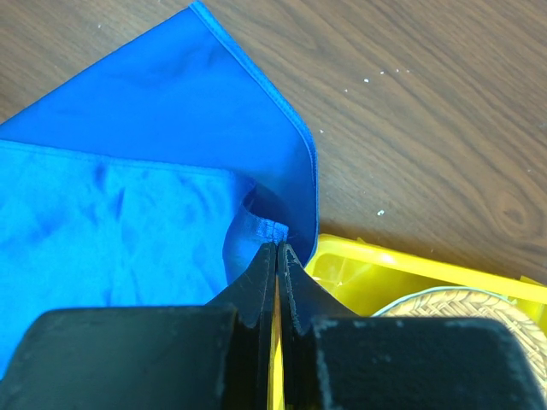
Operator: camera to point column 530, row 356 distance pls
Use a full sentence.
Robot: From where the picture was taken, point column 530, row 356 is about 26.8 centimetres away.
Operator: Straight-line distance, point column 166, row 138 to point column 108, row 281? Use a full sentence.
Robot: The vector from point column 166, row 138 to point column 108, row 281 has a length of 13.3 centimetres.
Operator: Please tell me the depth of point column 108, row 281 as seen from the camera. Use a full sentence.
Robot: The distance from the camera to point column 108, row 281 is 28.9 centimetres.
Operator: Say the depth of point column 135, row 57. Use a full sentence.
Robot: From where the picture was taken, point column 135, row 57 is about 26.8 centimetres away.
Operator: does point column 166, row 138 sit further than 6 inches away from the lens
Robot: Yes
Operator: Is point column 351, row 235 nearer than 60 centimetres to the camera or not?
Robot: Yes
